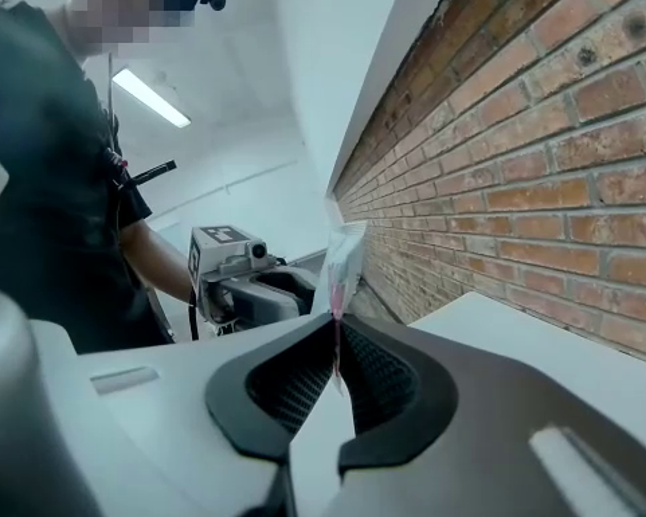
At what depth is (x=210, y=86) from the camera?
1773 mm

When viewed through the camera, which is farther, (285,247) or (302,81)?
(285,247)

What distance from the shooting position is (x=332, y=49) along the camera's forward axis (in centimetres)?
44.6

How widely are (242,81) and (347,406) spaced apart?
312.1cm

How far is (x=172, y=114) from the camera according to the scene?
5.890 ft

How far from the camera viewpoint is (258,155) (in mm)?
2841

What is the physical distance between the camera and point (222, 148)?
2.771 meters

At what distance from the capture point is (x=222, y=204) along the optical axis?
9.644 ft

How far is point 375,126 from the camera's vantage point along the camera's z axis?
73.2 cm

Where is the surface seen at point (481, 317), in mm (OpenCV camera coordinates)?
(386, 162, 419)

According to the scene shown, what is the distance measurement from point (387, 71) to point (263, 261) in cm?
54.2

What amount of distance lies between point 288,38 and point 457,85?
1531mm

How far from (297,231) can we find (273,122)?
5.989ft

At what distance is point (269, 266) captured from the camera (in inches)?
10.17

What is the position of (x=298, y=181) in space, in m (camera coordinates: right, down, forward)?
(-0.390, -1.176, 2.968)

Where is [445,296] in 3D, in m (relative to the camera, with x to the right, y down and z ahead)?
(0.484, 0.166, 0.736)

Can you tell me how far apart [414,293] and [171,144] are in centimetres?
404.1

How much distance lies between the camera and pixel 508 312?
379 millimetres

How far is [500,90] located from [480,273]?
0.455 meters

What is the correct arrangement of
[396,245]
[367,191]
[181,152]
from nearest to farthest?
[396,245] → [367,191] → [181,152]

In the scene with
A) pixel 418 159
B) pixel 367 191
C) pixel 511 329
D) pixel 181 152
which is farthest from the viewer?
pixel 181 152

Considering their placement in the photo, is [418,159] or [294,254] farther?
[294,254]

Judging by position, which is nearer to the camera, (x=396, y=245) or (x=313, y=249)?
(x=396, y=245)
